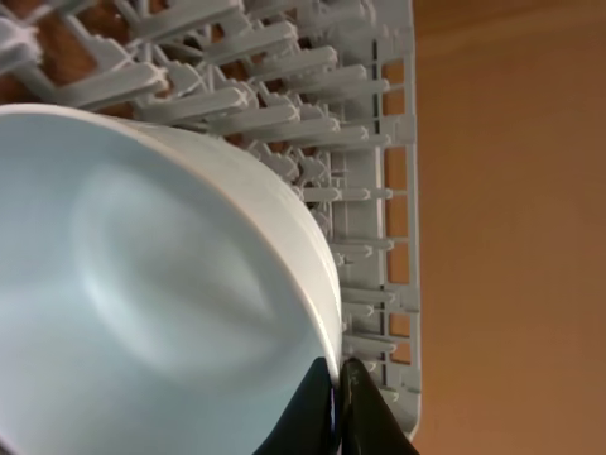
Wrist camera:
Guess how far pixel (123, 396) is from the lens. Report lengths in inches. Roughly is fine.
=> 6
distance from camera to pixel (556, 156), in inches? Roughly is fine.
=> 18
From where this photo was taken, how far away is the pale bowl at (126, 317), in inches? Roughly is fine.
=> 6
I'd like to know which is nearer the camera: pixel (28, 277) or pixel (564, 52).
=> pixel (28, 277)
